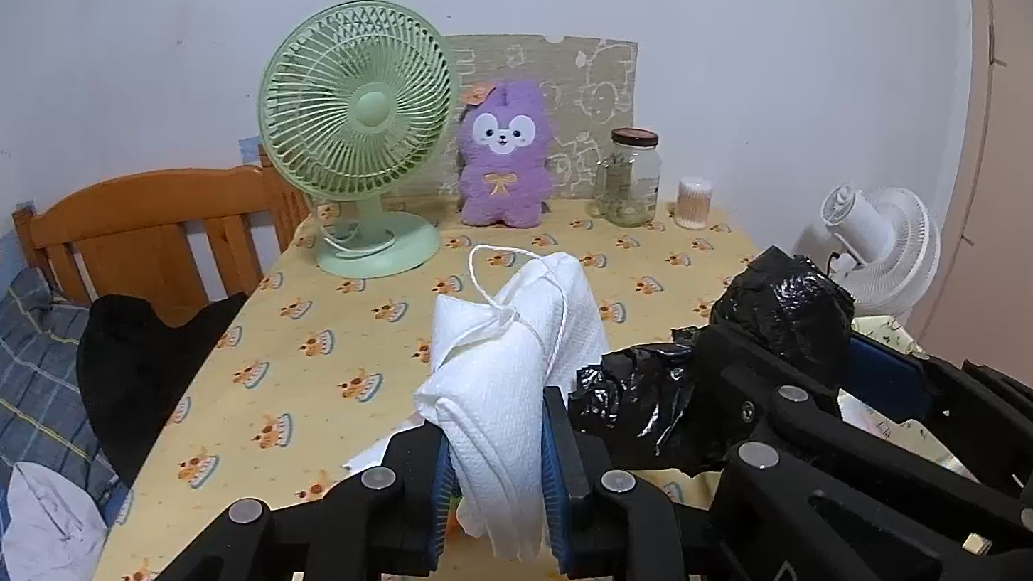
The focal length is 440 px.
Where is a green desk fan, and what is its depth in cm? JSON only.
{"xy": [360, 134], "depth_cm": 40.5}
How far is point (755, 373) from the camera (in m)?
0.095
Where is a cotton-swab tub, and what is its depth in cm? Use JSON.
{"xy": [694, 203], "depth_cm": 63.0}
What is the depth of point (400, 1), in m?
0.569
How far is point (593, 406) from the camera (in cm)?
12.0
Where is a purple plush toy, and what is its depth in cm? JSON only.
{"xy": [506, 163], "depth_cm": 61.1}
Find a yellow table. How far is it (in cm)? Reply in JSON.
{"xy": [318, 355], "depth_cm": 40.3}
